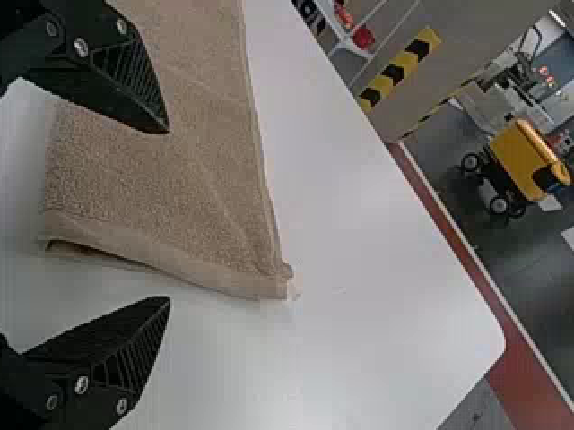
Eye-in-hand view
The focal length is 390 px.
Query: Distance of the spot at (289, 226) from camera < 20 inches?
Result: Yes
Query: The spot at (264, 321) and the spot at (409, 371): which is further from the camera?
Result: The spot at (409, 371)
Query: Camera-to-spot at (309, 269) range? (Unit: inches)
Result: Roughly 12.9 inches
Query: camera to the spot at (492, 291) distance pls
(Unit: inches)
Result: Roughly 103.0 inches
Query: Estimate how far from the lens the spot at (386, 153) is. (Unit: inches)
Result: Roughly 22.6 inches
